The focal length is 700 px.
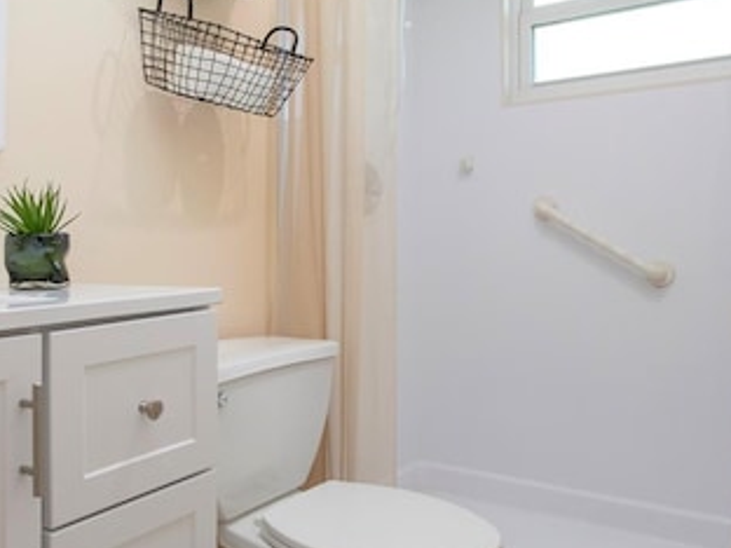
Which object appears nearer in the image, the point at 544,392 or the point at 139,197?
the point at 139,197

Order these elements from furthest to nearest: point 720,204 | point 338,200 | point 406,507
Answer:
point 720,204
point 338,200
point 406,507

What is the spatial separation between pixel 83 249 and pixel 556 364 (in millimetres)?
1741

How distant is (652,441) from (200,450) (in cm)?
180

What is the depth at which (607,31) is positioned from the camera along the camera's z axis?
8.29 ft

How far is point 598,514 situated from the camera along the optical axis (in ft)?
8.20

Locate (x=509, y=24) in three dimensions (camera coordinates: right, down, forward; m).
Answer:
(0.50, -0.91, 2.61)

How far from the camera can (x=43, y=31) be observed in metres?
1.29

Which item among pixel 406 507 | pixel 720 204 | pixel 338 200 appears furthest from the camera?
pixel 720 204

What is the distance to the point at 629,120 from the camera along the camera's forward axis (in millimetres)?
2447

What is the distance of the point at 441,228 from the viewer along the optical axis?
8.99ft

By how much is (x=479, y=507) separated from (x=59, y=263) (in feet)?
6.43

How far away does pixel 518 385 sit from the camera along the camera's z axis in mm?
2635

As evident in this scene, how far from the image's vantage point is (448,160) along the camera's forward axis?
271 centimetres

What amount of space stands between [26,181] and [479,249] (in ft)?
5.79

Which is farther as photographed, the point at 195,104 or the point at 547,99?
the point at 547,99

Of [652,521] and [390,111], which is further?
[652,521]

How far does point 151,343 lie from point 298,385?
669mm

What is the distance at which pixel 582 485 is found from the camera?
8.33 ft

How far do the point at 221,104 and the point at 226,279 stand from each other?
18.2 inches

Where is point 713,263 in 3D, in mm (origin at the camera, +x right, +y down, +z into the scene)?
(1030, -40, 2362)

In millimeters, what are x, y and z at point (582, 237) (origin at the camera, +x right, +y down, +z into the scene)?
(703, -128, 2515)

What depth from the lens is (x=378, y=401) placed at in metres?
1.83
